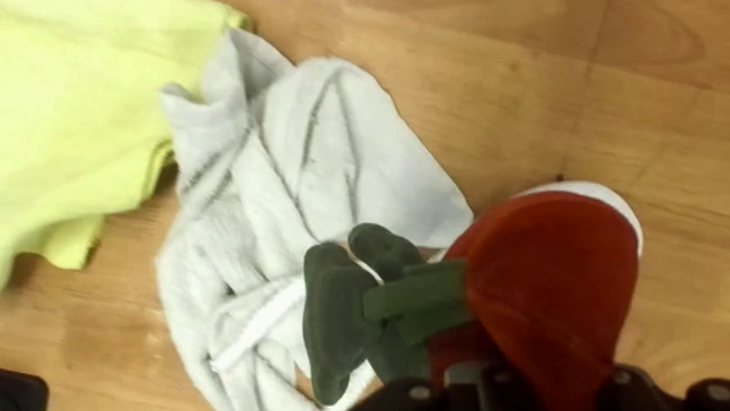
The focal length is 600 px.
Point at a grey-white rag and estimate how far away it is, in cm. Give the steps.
Position in the image: (279, 203)
Opposite edges: (165, 318), (406, 125)
Size in the image = √((406 - 165)² + (318 - 125)²) = 309 px
True size ≈ 20.4 cm
Distance = focal length · true size / size in the image = 600 · 20.4 / 309 = 39.6 cm
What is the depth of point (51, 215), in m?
0.382
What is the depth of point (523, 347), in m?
0.133
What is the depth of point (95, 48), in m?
0.376
